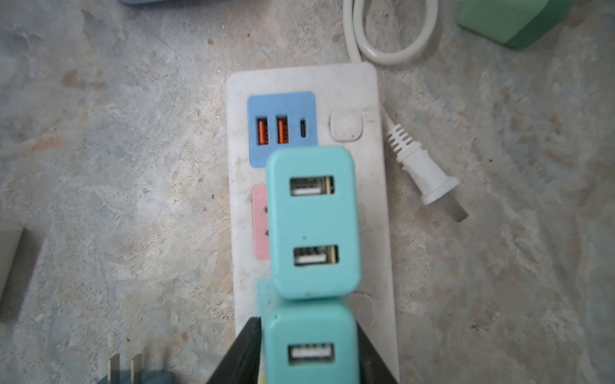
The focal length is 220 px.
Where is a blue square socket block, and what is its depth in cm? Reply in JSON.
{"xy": [291, 106], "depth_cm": 11.6}
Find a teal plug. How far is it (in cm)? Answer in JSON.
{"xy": [319, 343], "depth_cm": 6.7}
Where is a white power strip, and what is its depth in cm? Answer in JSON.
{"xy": [342, 85], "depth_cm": 12.0}
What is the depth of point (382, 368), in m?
0.065
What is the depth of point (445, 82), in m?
0.146
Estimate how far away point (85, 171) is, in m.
0.146
